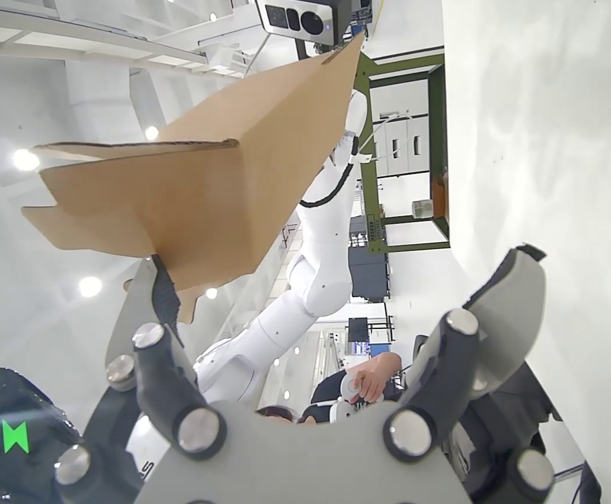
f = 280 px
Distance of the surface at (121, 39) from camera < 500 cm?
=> Yes.
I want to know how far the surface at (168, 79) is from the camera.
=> The distance between the lens and the surface at (168, 79) is 448.9 cm.
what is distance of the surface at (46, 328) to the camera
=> The surface at (46, 328) sits 351.1 cm from the camera.
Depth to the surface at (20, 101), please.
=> The surface at (20, 101) sits 323.1 cm from the camera.
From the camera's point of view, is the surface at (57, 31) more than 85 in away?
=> Yes.
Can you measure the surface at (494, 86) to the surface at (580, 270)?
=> In the real scene, the surface at (494, 86) and the surface at (580, 270) are separated by 24.0 cm, point to point.
